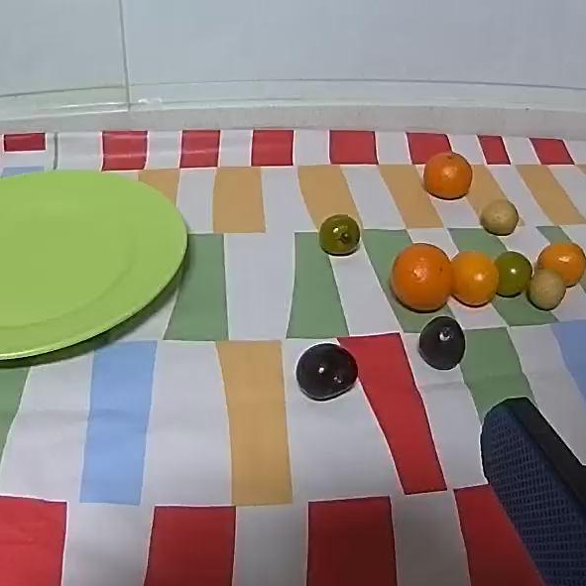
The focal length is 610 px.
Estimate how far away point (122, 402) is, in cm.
30.5
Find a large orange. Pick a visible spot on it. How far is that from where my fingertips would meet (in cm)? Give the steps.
Where the fingertips would meet: pixel (228, 387), depth ≈ 13.1 cm
Large orange: pixel (421, 273), depth ≈ 34.8 cm
Ahead = object depth - fingertip depth = 34.8 - 13.1 = 21.7 cm
Right of the fingertips ≈ 11.4 cm
Down from the fingertips ≈ -0.8 cm
Straight-line distance = √(ahead² + right² + down²) = √(21.7² + 11.4² + (-0.8)²) = 24.5 cm
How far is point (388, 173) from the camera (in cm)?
52.5
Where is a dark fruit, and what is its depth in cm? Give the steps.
Pixel: (327, 367)
Edge pixels: (298, 382), (354, 359)
Size in pixels = √((354 - 298)² + (382 - 359)²) = 61 px
Actual size ≈ 3.1 cm
Depth = focal length × actual size / size in pixels = 610 × 3.1 / 61 = 31.0 cm
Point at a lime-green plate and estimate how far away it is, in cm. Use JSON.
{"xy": [30, 264], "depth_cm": 40.5}
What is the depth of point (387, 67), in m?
0.55
